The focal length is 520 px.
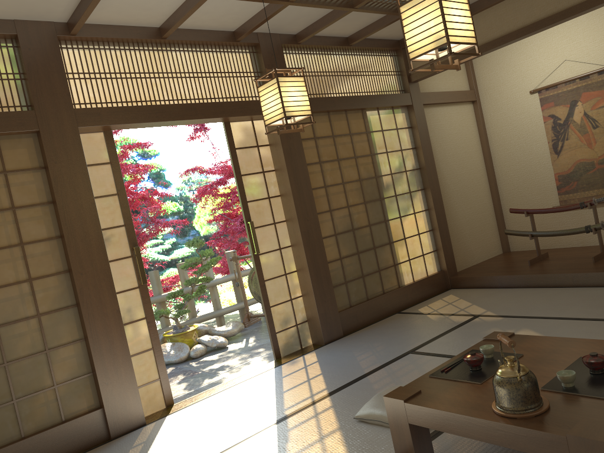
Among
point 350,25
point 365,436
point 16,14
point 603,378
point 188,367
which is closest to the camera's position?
point 603,378

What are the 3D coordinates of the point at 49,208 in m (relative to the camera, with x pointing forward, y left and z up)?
(3.68, 1.78, 0.13)

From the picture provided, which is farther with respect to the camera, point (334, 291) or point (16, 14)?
point (334, 291)

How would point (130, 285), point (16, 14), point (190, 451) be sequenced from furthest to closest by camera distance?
point (130, 285)
point (16, 14)
point (190, 451)

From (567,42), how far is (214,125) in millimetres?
7227

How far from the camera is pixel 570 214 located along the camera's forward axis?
642 centimetres

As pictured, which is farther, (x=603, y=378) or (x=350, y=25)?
(x=350, y=25)

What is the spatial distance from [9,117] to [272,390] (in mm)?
2677

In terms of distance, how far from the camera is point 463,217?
6.66 metres

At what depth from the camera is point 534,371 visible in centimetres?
243

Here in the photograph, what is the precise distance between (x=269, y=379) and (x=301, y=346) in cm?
81

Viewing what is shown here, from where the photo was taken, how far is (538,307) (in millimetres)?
4673

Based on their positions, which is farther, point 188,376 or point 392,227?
point 392,227

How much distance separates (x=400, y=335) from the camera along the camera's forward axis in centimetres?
472

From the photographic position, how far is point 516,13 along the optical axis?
5100mm

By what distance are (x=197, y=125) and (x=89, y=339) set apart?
5754 mm

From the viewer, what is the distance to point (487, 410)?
2.15 m

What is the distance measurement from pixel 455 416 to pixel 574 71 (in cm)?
530

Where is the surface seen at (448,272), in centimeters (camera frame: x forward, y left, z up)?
(623, -175, -55)

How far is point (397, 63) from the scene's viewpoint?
619cm

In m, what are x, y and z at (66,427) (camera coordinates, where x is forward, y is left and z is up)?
(3.56, 1.61, -1.37)

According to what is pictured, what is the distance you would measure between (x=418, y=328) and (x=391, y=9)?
2.96 metres

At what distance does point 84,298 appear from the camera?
368 cm
